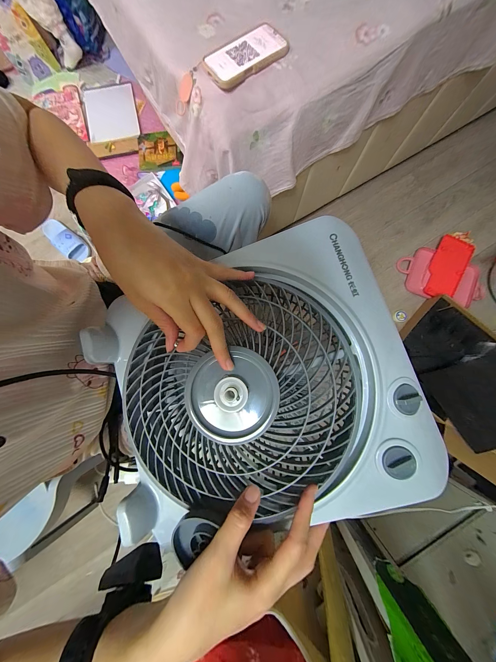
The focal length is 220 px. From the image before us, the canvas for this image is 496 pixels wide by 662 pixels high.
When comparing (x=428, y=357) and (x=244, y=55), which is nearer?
(x=244, y=55)

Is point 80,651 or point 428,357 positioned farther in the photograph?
point 428,357

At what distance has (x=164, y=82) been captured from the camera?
488 mm

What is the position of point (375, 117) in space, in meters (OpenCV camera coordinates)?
(0.328, -0.548, 0.556)

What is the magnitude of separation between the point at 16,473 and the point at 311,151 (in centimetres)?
77.3

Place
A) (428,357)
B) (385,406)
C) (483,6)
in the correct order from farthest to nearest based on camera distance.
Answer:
(428,357) > (483,6) > (385,406)

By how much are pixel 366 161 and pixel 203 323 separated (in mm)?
900

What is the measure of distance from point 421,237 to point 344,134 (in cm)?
59.6

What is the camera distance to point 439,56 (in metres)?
0.492

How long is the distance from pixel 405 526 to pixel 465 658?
17.91 inches

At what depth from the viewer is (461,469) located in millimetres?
720

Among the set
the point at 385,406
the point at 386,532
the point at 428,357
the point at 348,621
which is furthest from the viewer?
the point at 428,357

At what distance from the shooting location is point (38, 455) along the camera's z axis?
0.233 metres

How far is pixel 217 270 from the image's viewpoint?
0.231 meters

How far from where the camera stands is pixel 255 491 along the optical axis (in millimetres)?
210

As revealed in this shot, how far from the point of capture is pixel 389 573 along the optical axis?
1.097 feet

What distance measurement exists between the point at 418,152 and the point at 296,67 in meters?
0.837

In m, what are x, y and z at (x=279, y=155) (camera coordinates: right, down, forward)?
(0.075, -0.410, 0.508)

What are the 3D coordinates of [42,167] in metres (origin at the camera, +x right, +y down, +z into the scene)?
(-0.236, -0.187, 0.248)

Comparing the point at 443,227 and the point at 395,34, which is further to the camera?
the point at 443,227

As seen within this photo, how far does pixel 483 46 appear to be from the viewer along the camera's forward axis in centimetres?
52.7

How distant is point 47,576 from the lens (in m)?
0.708

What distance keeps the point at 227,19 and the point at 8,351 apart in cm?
70.5
